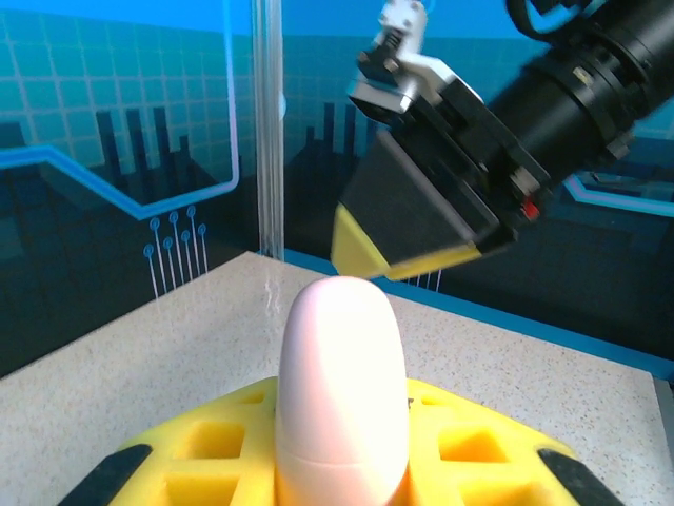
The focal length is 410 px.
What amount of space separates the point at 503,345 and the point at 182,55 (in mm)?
641

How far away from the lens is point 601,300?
23.88 inches

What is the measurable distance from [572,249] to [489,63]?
29.6 centimetres

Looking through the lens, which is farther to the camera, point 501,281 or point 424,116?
point 501,281

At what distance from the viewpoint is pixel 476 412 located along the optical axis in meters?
0.071

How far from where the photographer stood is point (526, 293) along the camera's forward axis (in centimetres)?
66.1

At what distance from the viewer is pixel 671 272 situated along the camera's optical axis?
0.551m

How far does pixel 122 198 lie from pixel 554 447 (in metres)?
0.630

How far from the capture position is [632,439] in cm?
44.4

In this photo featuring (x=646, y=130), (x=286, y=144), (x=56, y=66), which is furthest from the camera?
(x=286, y=144)

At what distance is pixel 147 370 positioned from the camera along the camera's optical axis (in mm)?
517

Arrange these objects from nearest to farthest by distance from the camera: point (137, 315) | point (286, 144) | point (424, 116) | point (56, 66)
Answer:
point (424, 116), point (56, 66), point (137, 315), point (286, 144)

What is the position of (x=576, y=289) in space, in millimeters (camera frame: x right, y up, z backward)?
(365, -56, -620)

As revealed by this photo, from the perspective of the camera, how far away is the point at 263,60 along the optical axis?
0.728 metres

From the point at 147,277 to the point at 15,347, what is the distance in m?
0.193

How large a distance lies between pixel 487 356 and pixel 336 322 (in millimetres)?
560

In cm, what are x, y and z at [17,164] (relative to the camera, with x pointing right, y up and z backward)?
(-36.5, 10.0, -46.3)

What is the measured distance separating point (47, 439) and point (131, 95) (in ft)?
1.416

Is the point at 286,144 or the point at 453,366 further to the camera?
the point at 286,144

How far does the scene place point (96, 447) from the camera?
0.411m

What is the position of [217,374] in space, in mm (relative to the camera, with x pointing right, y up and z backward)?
(-151, -154, -516)

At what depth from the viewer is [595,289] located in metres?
0.606

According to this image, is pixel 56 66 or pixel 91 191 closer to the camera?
pixel 56 66
